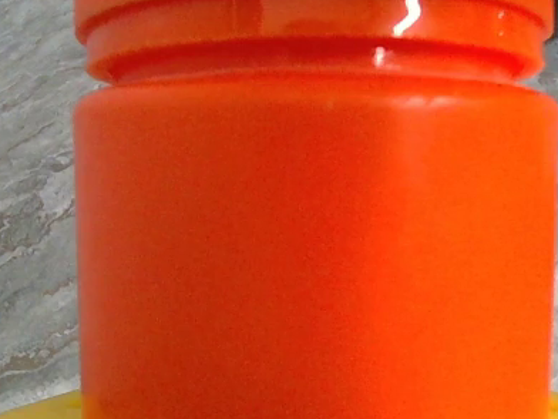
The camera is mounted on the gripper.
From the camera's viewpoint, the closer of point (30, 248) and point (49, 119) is point (30, 248).
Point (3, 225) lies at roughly 40 centimeters from the camera.
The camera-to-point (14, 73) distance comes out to 52 centimeters.
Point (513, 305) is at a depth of 5 centimeters.
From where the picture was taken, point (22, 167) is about 44 centimeters away.
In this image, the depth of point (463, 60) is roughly 5 centimeters.
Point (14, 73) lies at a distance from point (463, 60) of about 55 centimeters.
